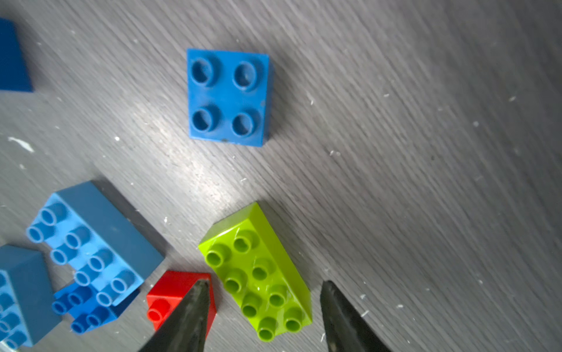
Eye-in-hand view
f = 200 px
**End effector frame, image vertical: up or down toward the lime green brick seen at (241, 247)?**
up

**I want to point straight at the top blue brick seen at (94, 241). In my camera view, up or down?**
up

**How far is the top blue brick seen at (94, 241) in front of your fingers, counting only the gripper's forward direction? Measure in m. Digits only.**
0.02

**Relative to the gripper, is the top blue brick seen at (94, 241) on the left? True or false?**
True

